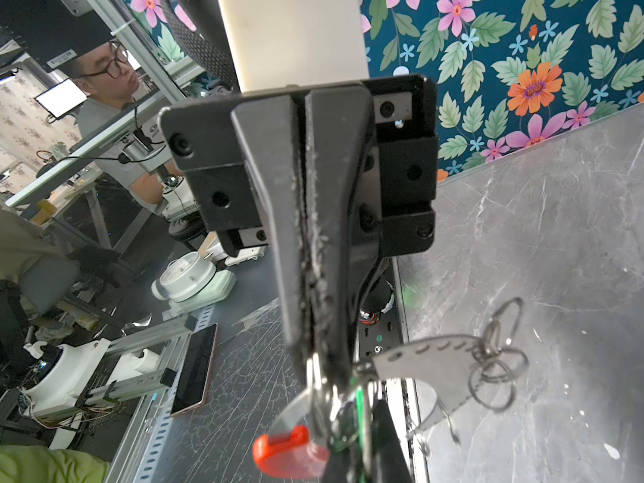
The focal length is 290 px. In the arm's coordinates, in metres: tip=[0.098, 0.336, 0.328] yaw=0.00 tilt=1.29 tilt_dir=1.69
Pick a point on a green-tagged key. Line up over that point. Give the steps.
Green-tagged key: at (358, 401)
Spot straight below the gripper: below the image
Error right in the image ~ 0.013 m
Error up in the image ~ -0.008 m, ignoring height (the point only appears above the landing spot because of the viewpoint)
Image right, in the arm's axes = (cos(yaw), sin(yaw)) = (cos(0.00), sin(0.00)) = (1.000, 0.000)
Image up, in the arm's axes = (-sin(yaw), cos(yaw)) = (0.000, 1.000)
Move = error right * image right + error up * image up = 0.013 * (1.000, 0.000) + (-0.008) * (0.000, 1.000) = (0.013, -0.008) m
New position = tip + move = (0.098, 0.336) + (0.013, -0.008) = (0.111, 0.328) m
Length of the move = sqrt(0.013**2 + (-0.008)**2) = 0.015 m
Lined up already (within 0.02 m)? 0.015 < 0.02, so yes
